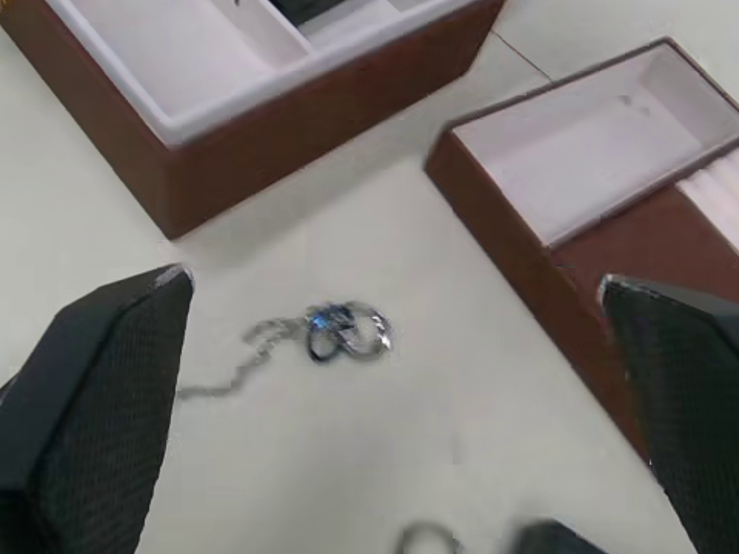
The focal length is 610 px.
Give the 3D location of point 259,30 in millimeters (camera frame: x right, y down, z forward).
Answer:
(-50, -112, 266)

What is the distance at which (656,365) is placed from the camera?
89 mm

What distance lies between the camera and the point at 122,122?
193 mm

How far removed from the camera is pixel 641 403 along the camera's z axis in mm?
95

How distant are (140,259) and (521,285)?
14.2cm

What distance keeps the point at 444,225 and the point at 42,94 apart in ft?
0.565

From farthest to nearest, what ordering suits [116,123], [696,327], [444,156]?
[444,156] → [116,123] → [696,327]

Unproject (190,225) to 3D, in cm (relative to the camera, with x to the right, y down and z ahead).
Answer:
(-6.6, -1.9, 21.9)

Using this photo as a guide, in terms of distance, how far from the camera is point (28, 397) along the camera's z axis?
6.2cm

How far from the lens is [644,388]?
9.3 cm

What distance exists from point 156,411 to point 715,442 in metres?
0.073

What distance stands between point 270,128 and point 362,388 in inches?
3.77

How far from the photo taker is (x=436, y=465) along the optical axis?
20.1cm

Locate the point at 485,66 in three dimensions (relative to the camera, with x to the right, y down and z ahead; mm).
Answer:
(60, -109, 307)

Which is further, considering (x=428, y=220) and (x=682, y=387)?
(x=428, y=220)

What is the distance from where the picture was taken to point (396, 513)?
0.191 meters

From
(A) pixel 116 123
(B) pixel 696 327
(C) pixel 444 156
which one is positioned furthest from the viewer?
(C) pixel 444 156

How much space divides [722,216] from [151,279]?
0.240 meters

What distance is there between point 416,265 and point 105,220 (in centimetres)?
11.7

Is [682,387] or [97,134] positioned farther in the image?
[97,134]

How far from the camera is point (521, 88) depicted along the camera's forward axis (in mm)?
306

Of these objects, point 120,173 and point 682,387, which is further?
point 120,173

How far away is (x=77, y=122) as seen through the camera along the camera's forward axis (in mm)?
230
